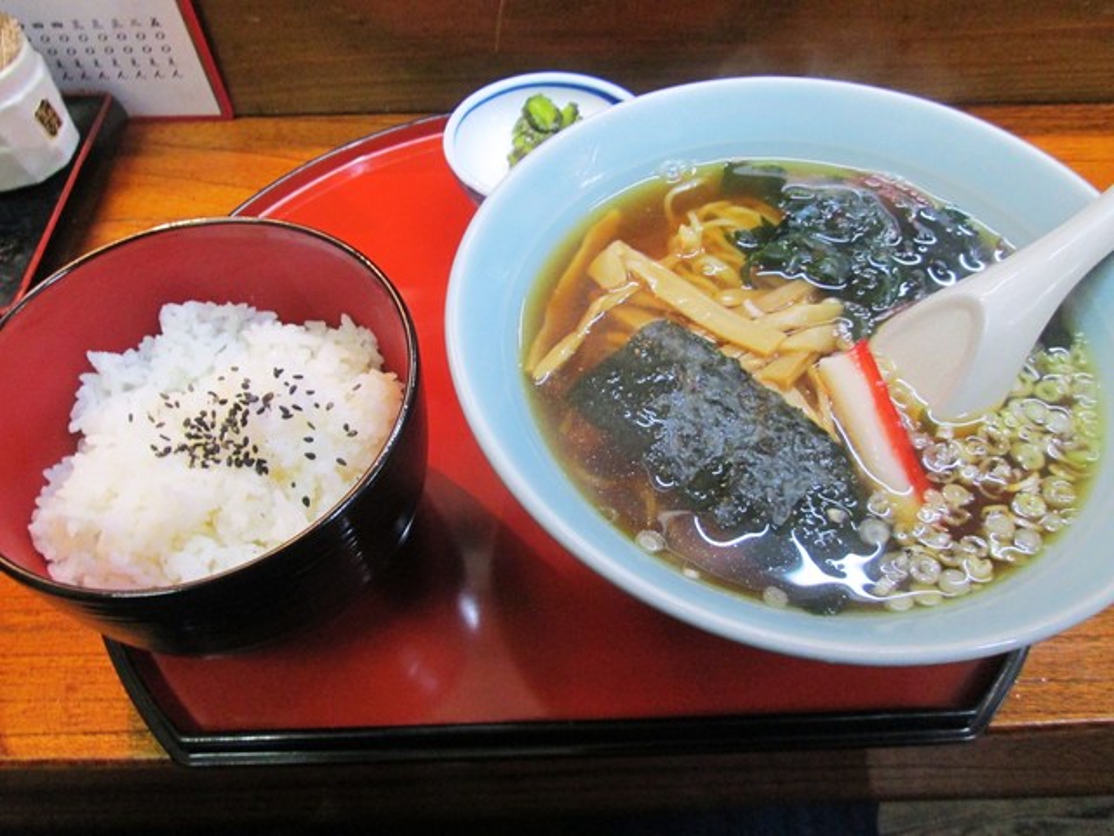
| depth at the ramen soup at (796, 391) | 47.1 cm |
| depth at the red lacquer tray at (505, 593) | 45.2 cm |
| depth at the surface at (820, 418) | 46.5 cm |
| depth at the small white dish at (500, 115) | 59.7 cm |
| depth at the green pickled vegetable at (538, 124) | 57.5 cm |
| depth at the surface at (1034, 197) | 48.6 cm |
